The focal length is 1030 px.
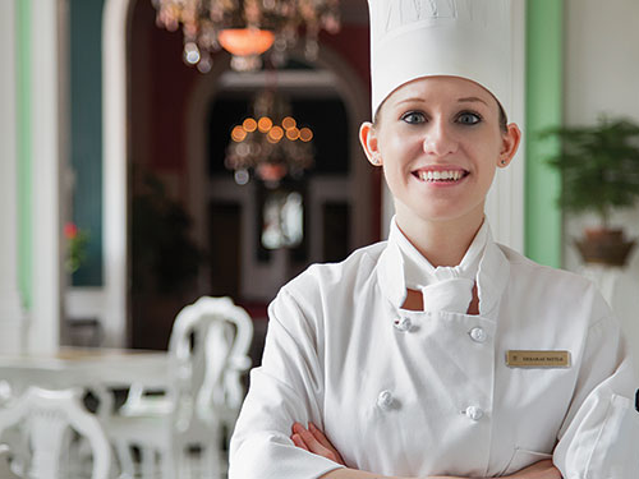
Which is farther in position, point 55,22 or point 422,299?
point 55,22

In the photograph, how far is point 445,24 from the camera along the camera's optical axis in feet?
4.23

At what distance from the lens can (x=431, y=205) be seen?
4.25ft

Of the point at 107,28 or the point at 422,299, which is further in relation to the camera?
the point at 107,28

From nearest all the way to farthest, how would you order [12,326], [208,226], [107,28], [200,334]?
[200,334], [12,326], [107,28], [208,226]

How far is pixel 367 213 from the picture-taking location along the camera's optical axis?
14.7m

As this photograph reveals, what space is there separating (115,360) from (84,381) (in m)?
0.20

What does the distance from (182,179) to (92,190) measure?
3242 mm

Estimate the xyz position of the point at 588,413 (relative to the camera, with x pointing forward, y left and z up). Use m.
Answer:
(1.25, -0.32, -0.21)

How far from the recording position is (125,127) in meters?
9.19

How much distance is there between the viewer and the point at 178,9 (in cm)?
658

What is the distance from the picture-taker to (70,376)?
14.8 feet

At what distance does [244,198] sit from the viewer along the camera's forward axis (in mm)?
18195

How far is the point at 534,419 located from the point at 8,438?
1920 mm

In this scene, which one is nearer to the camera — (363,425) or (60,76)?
(363,425)

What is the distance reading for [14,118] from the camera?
582 centimetres

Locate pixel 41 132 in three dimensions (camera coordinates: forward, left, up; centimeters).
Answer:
(585, 159, 61)

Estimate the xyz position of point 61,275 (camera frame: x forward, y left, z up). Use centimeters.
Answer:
(600, 151, -21)

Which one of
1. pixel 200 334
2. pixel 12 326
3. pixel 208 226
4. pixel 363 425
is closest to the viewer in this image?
pixel 363 425

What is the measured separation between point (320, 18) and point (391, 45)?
5801 mm

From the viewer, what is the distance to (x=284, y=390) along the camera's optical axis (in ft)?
4.28

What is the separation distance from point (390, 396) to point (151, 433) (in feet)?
12.0

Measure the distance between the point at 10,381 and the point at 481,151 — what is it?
3676mm
